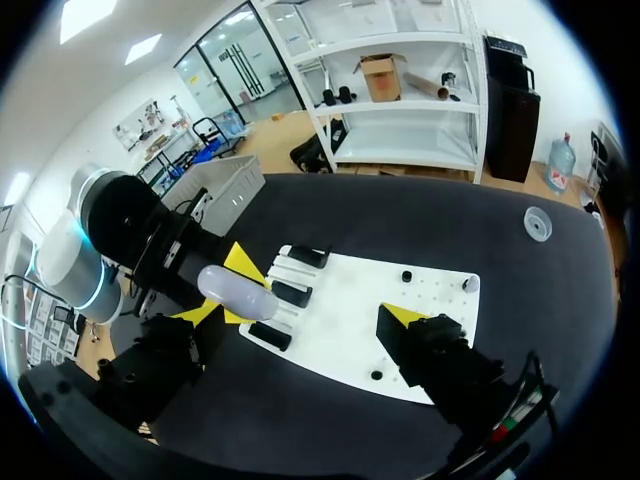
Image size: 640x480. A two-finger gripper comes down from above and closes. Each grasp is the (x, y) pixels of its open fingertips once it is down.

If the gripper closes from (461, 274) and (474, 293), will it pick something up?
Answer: Yes

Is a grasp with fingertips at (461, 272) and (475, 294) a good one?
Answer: Yes

